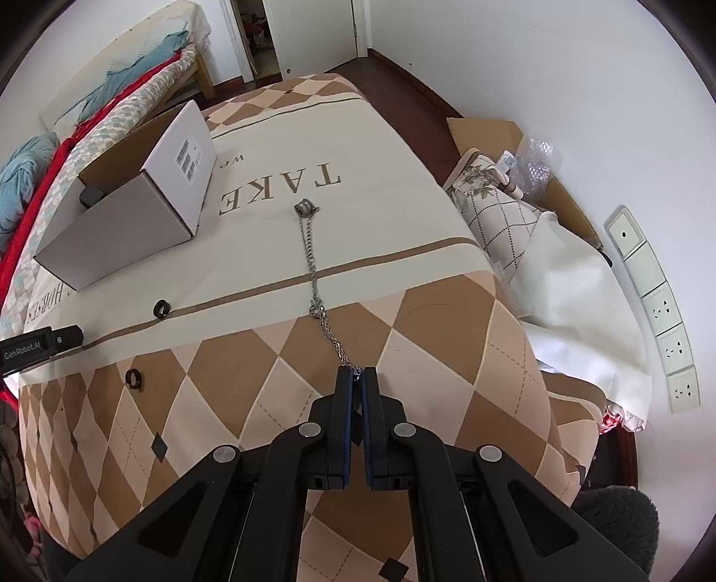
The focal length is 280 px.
**is the table seen at 425,358 closer than 6 centimeters to the camera
(a) No
(b) Yes**
(a) No

**is the point at 503,228 closer than 20 centimeters to the camera
(a) Yes
(b) No**
(b) No

**is the box seen at 130,210 closer than 10 centimeters to the camera
(a) Yes
(b) No**
(b) No

**is the point at 400,350 closer than 6 centimeters to the camera
(a) No
(b) Yes**
(a) No

**is the point at 428,140 closer than 200 centimeters to the camera
(a) Yes
(b) No**
(a) Yes

**is the point at 469,201 closer than 100 centimeters to the camera
(a) No
(b) Yes**
(b) Yes

**Of the point at 312,351 and the point at 222,94, which has the smaller depth?
(a) the point at 312,351
(b) the point at 222,94**
(a) the point at 312,351

**For this image, determine the depth of the point at 448,340.
(a) 21.5 centimeters
(b) 34.3 centimeters
(c) 13.4 centimeters**
(c) 13.4 centimeters

